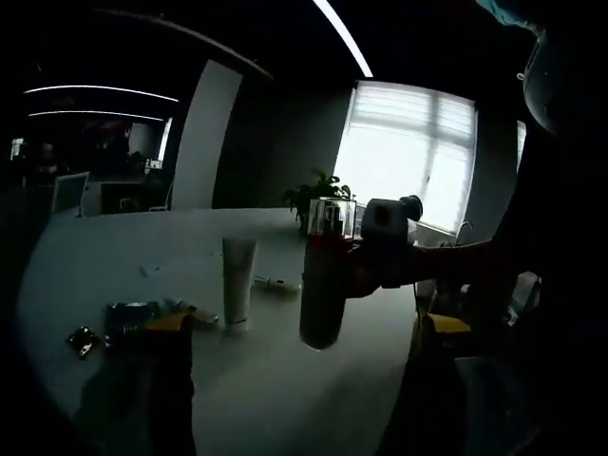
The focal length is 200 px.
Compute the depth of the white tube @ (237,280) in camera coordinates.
Approx. 28.4 centimeters.
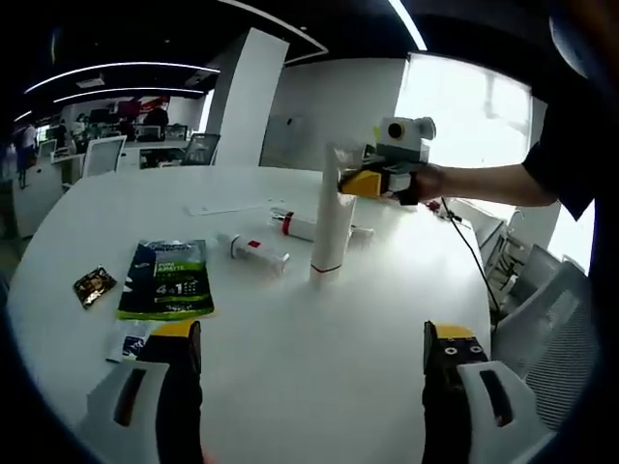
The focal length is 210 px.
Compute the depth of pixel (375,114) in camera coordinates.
Approx. 230.8 centimeters.
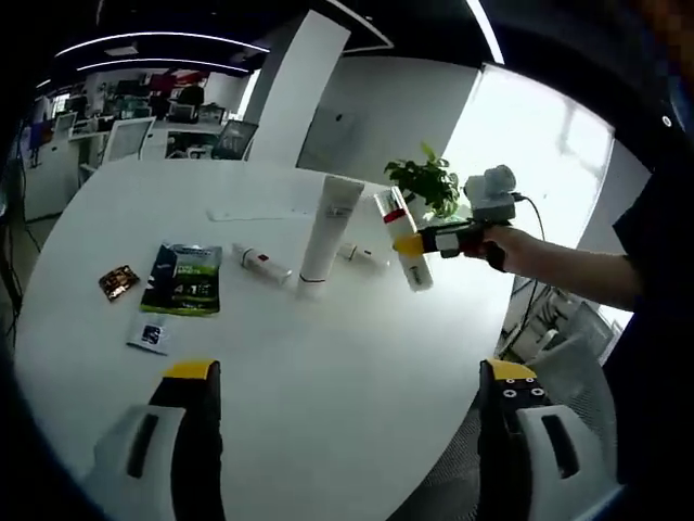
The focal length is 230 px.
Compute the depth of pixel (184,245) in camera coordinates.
Approx. 32.3 centimeters.
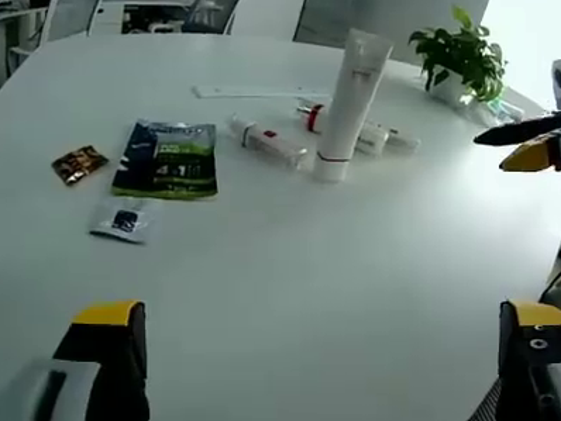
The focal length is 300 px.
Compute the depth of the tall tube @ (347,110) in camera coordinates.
Approx. 30.8 centimeters.
